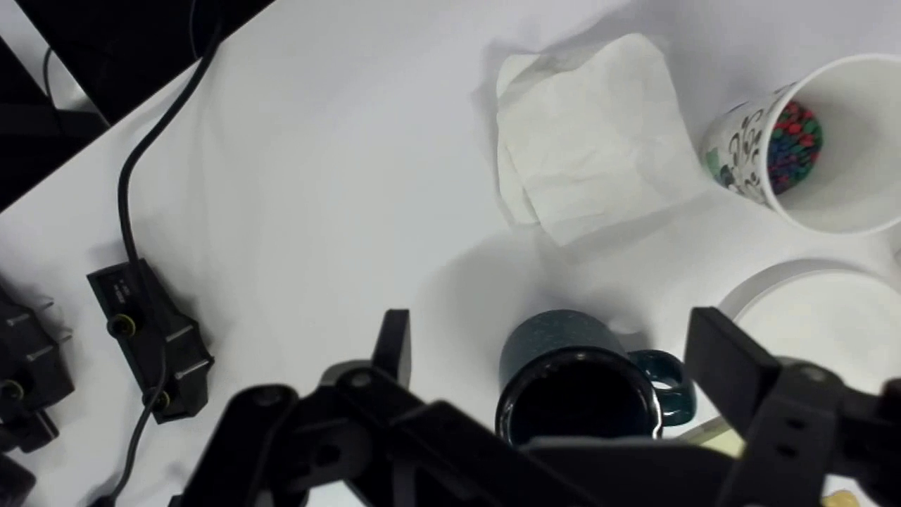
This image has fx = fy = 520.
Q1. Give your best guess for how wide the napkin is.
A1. 12.5 cm.

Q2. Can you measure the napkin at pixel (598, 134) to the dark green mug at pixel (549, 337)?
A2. 14.6 cm.

